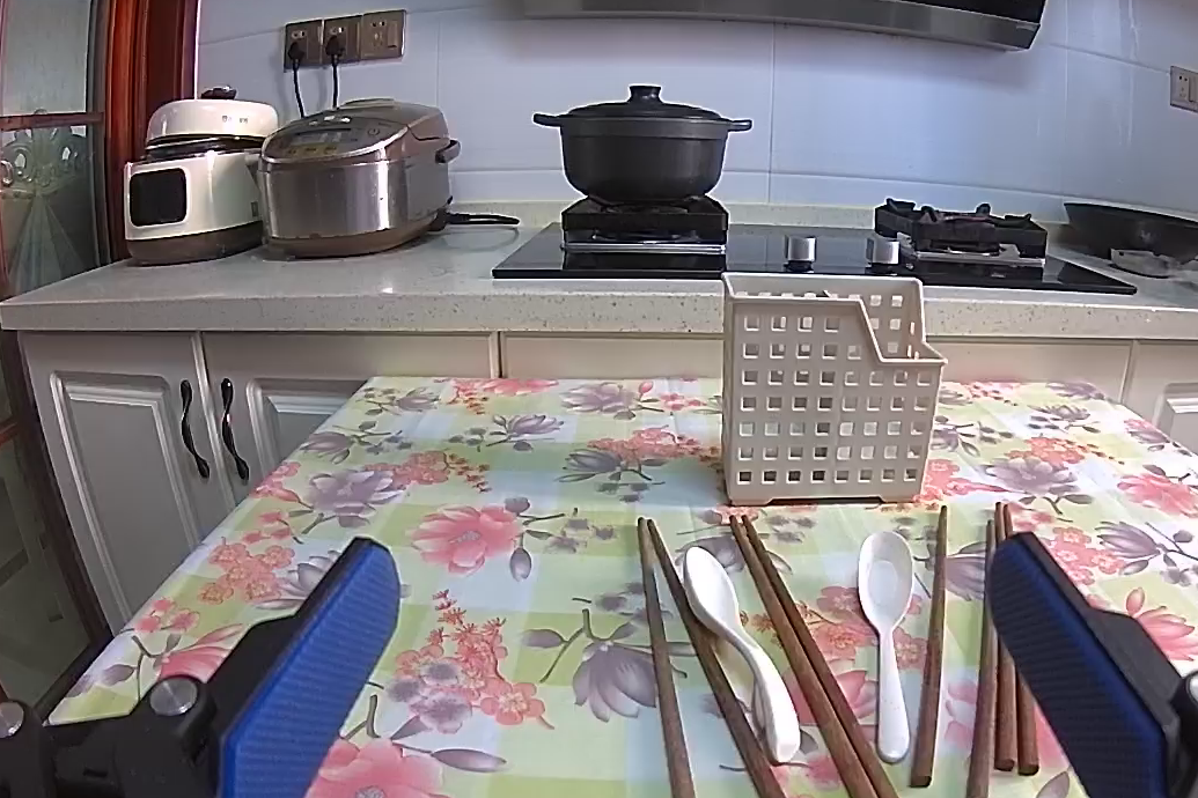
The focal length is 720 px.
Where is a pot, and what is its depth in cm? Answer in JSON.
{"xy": [637, 148], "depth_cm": 87.7}
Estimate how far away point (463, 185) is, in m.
1.243
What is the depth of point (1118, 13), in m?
1.191
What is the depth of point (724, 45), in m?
1.195
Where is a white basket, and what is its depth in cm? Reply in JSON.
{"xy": [829, 368], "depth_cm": 45.9}
